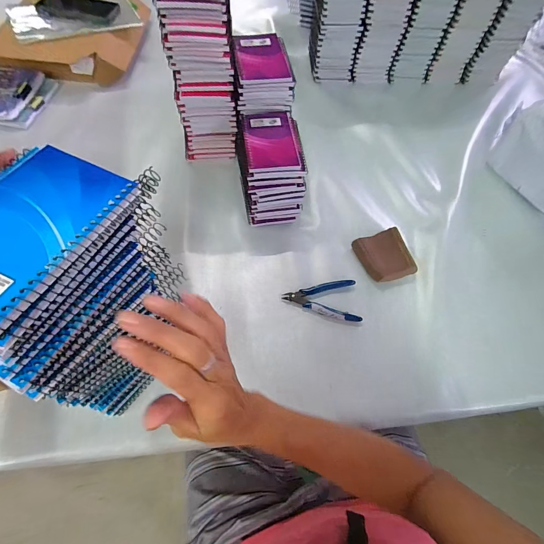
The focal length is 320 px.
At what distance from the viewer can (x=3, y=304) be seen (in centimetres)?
18.2

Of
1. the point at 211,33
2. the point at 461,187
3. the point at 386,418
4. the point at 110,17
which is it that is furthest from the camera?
the point at 110,17

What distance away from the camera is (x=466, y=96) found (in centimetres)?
84.9

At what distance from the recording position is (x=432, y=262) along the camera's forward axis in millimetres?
551

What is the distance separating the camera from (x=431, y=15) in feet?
2.343

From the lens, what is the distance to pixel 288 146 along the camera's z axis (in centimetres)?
52.4

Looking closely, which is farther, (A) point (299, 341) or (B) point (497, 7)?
(B) point (497, 7)

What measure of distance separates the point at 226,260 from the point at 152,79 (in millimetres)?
517

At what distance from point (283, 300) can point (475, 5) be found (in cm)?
77.8

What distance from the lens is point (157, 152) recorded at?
2.259ft

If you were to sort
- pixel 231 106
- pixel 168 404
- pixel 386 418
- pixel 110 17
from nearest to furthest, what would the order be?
pixel 168 404
pixel 386 418
pixel 231 106
pixel 110 17

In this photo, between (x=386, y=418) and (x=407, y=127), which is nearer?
(x=386, y=418)

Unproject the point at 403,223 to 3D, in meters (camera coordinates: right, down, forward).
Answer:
(0.244, -0.087, 0.581)

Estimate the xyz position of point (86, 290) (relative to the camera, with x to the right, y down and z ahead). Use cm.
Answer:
(-14.0, 1.6, 24.9)

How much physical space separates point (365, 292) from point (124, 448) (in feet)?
1.349

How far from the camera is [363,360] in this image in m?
0.458

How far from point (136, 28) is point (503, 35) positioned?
2.854 feet

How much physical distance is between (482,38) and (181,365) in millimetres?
994

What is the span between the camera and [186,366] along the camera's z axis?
20.7cm

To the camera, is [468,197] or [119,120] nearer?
[468,197]

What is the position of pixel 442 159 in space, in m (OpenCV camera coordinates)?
(0.369, -0.238, 0.679)

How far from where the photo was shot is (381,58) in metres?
0.785

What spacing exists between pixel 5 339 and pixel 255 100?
497mm
